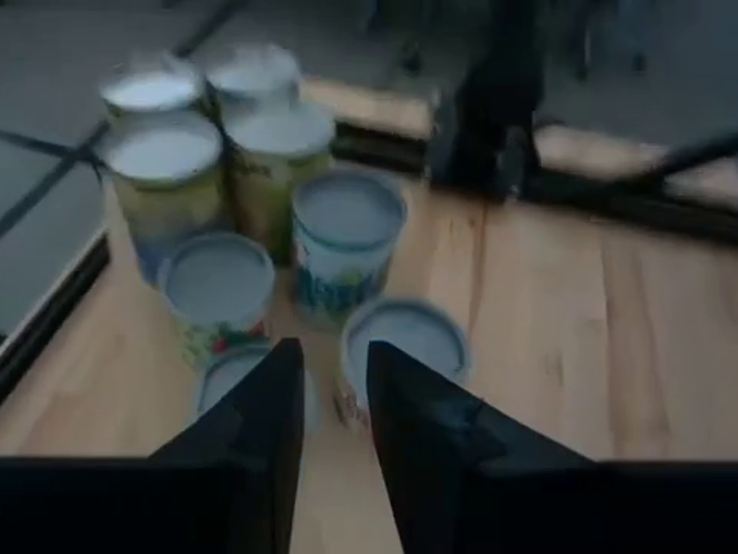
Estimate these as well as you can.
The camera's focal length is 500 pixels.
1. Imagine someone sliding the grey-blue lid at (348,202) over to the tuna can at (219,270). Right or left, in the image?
Left
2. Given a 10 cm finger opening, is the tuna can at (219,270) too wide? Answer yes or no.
No
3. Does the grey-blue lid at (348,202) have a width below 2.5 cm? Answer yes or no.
No
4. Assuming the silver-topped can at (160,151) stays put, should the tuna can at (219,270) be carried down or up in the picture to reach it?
Up
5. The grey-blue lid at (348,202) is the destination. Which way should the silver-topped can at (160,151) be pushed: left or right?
Right
